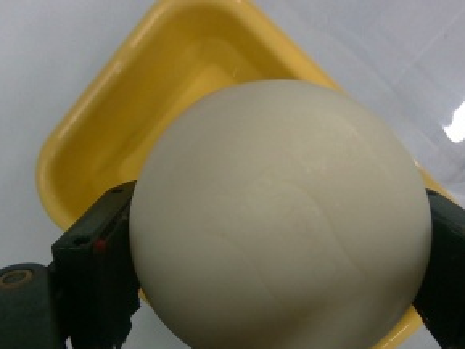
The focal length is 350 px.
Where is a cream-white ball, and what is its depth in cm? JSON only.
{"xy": [280, 216], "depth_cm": 6.8}
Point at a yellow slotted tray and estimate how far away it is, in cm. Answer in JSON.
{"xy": [205, 45], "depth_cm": 12.1}
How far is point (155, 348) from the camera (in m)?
0.16
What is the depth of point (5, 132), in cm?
14.8
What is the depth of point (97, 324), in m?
0.07
